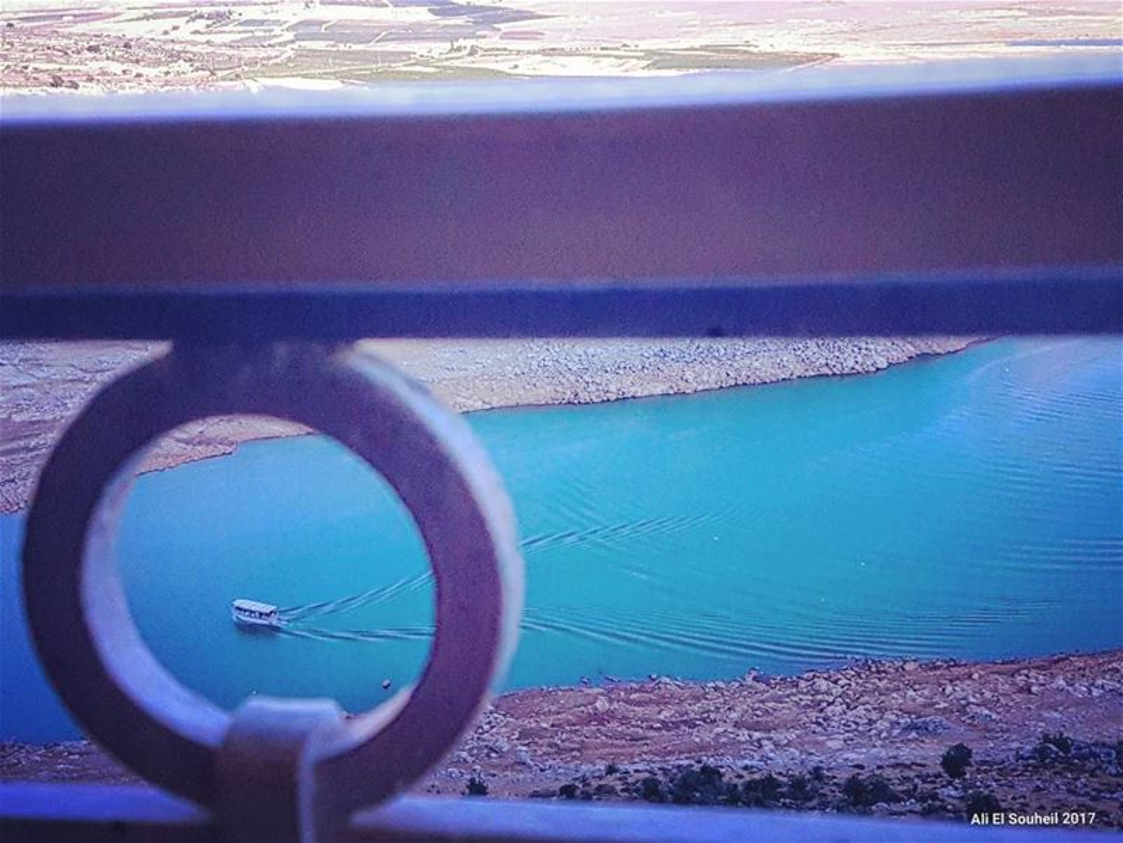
Side to side, the width of the rusty metal ring is about 11 cm.
The range from the camera to the rusty metal ring is 39 cm.
